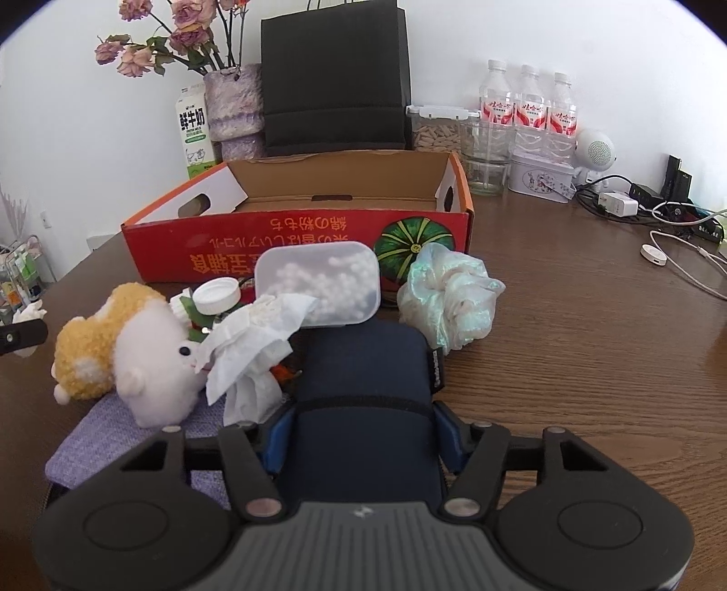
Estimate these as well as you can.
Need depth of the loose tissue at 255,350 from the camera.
about 14.5 cm
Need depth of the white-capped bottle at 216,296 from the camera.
about 18.8 cm
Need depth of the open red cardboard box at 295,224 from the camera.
about 24.2 cm
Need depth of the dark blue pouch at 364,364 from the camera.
about 14.2 cm
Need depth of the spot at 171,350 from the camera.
about 16.3 cm
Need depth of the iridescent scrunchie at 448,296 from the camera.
about 18.3 cm
